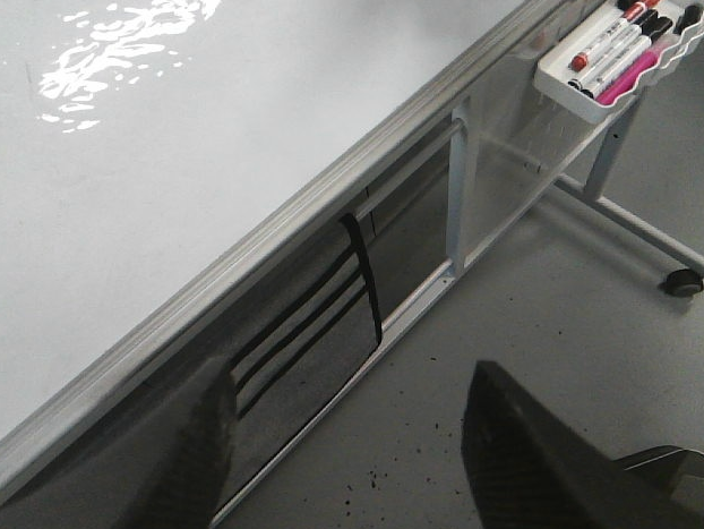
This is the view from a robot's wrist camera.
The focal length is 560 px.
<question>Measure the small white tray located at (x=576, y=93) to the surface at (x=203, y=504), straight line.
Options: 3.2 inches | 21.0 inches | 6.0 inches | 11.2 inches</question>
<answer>21.0 inches</answer>
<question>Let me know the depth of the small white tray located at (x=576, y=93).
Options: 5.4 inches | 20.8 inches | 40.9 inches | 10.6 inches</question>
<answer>20.8 inches</answer>
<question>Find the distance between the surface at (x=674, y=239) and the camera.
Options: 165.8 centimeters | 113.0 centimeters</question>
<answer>113.0 centimeters</answer>
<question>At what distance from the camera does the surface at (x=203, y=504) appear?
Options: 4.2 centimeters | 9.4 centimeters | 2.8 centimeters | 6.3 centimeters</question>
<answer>9.4 centimeters</answer>
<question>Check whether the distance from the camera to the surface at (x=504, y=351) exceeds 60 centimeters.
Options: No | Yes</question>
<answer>Yes</answer>
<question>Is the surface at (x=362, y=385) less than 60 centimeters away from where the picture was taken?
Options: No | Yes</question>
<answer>No</answer>
